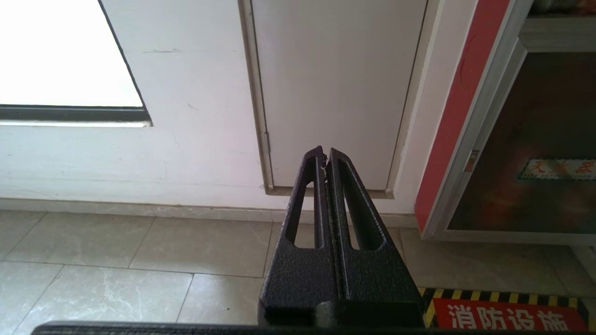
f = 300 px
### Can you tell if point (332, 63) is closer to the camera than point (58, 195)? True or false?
true

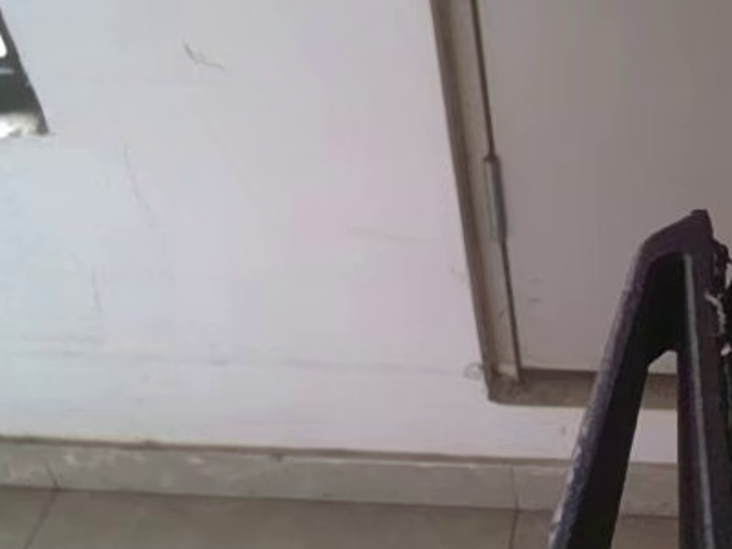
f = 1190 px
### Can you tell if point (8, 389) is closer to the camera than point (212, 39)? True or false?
false

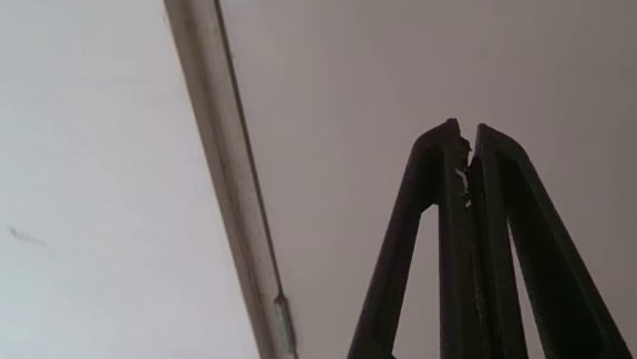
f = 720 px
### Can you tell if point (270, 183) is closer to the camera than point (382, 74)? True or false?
false

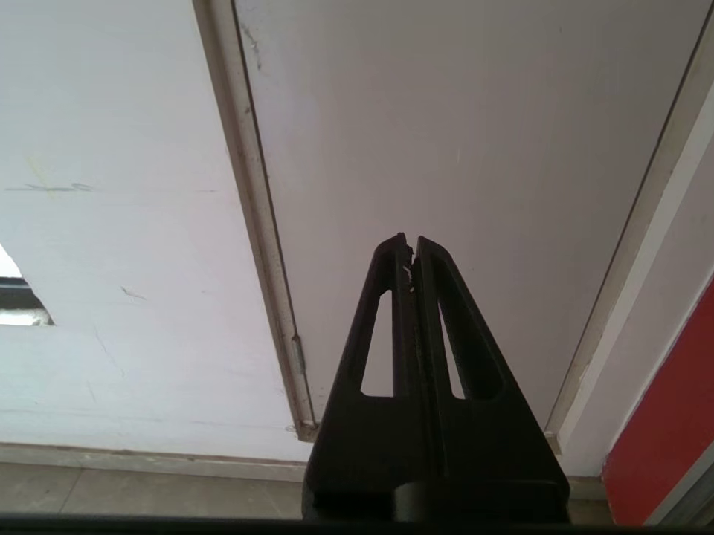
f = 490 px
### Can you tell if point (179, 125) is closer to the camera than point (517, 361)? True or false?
true

